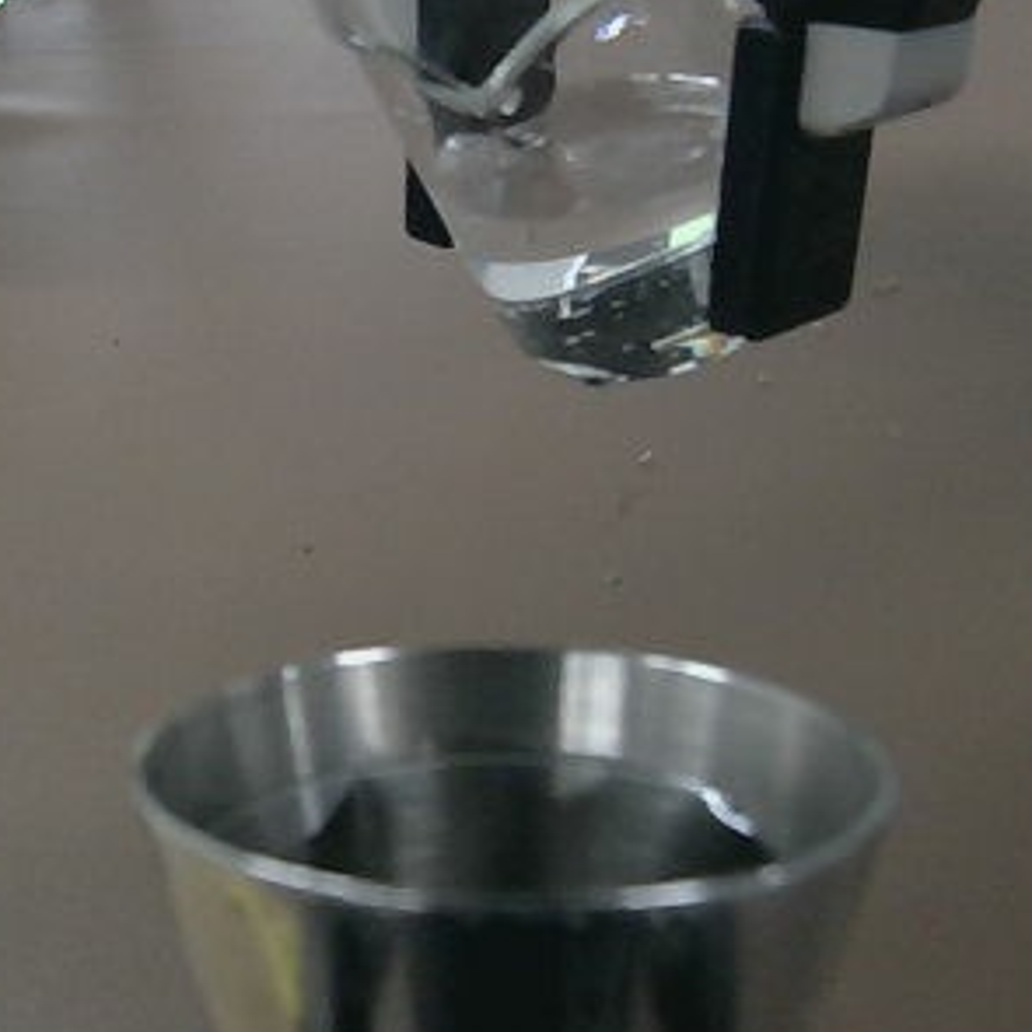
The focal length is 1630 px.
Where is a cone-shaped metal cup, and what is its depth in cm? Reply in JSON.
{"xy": [509, 900], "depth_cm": 8.9}
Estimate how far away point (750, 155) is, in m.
0.178
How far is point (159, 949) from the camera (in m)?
0.373
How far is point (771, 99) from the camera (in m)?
0.175
